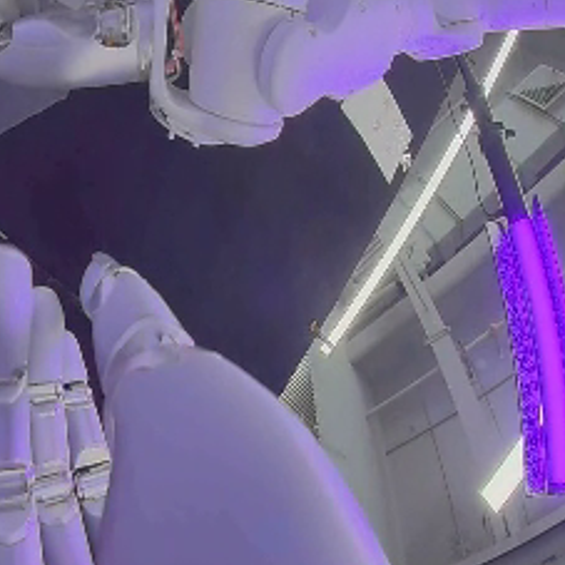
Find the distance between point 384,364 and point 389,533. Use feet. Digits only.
3.9

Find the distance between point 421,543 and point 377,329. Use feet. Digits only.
4.9

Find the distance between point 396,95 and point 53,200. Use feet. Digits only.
4.1

